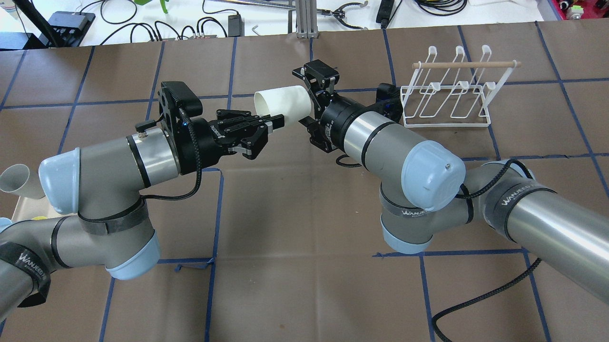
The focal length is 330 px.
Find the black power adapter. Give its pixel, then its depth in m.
(235, 23), 1.216 m
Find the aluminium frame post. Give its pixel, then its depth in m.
(306, 25), 1.027 m
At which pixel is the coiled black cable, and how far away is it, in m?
(437, 7), 1.208 m
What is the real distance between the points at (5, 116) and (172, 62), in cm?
52.4
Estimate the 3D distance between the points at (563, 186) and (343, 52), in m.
0.70
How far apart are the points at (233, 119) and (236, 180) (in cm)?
37.9
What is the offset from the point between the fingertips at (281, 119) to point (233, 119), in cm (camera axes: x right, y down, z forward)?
-7.2, 0.6, -3.7
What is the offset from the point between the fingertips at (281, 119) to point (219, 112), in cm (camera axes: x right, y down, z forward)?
-10.2, -0.9, -1.2
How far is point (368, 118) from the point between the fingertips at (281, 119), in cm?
16.6
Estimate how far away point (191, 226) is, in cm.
83.5
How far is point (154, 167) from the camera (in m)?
0.44
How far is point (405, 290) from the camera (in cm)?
74.3
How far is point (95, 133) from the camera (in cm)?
97.1
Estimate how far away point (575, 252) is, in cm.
32.8
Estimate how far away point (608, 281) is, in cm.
29.8
